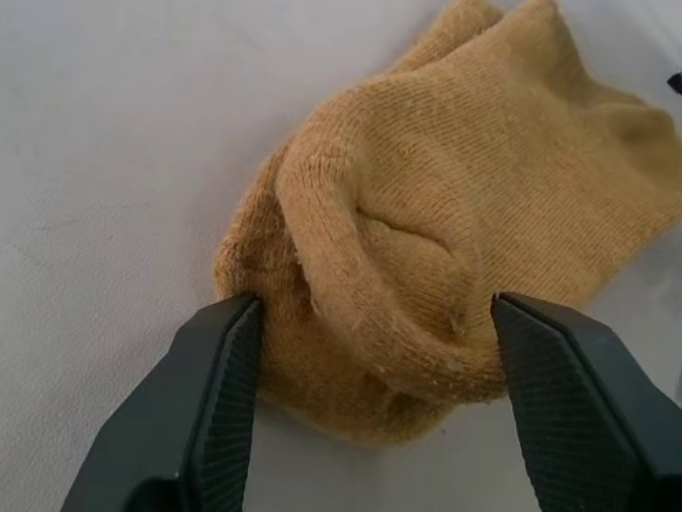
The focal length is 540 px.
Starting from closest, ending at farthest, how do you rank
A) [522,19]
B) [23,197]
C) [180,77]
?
[23,197], [180,77], [522,19]

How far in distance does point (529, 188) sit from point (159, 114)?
0.323 feet

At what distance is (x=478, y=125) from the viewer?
14.5 cm

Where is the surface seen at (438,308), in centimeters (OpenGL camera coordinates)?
(2.0, -1.1, -10.9)

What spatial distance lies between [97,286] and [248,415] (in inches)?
1.33

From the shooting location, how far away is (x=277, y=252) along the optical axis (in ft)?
0.344

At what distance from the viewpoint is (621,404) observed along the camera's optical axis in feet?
0.213

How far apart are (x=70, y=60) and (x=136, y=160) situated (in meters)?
0.024

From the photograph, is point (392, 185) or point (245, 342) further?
point (392, 185)

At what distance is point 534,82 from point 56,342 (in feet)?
0.514

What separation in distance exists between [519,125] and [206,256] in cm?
10.3

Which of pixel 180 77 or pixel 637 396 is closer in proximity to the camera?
pixel 637 396

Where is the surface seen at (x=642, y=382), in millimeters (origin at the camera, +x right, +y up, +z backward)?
(38, -16, -69)

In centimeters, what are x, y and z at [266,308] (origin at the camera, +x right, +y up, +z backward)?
(-1.4, -1.0, -10.2)

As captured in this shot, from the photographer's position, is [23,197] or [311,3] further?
[311,3]

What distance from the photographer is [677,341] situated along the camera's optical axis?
18.4 cm

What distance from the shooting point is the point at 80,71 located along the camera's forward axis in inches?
4.13

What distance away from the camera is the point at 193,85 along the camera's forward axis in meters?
0.117

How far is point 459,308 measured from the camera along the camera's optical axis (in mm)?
112

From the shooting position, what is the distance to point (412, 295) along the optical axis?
108 millimetres

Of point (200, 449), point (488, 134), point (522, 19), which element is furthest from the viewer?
point (522, 19)

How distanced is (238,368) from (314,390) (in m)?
0.019

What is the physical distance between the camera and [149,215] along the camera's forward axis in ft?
0.328
